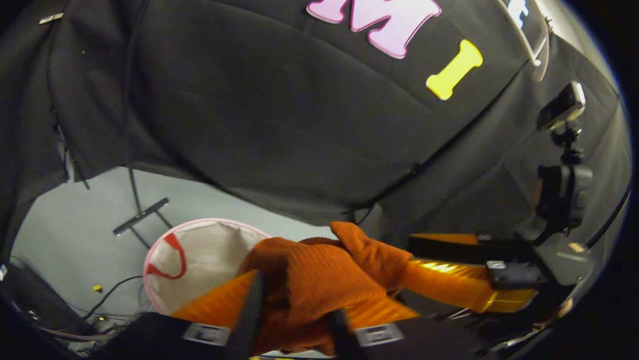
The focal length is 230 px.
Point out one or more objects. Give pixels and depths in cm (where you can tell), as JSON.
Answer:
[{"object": "orange garment", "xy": [323, 278]}, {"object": "laundry hamper", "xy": [196, 250], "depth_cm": 53.9}, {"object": "grey floor", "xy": [77, 229]}]

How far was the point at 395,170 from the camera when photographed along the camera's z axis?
1052 millimetres

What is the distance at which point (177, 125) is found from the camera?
72.8 centimetres

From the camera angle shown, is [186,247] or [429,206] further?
[429,206]

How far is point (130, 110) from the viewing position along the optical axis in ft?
2.085

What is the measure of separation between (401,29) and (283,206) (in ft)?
3.527

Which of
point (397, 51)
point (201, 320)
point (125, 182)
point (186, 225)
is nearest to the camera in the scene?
point (201, 320)

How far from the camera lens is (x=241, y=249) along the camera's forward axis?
2.005 feet

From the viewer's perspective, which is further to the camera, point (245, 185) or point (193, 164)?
point (245, 185)

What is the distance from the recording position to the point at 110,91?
0.540 metres

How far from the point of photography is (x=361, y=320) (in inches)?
3.18

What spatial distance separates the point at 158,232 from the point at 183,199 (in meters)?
0.248

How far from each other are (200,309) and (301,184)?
997 mm

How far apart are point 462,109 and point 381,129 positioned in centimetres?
40.4

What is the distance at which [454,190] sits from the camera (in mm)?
958

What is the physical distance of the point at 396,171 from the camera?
106.2 centimetres

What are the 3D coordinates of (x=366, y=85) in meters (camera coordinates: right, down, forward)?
(0.165, -0.356, 0.686)

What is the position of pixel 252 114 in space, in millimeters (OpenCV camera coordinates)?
(-231, -262, 735)
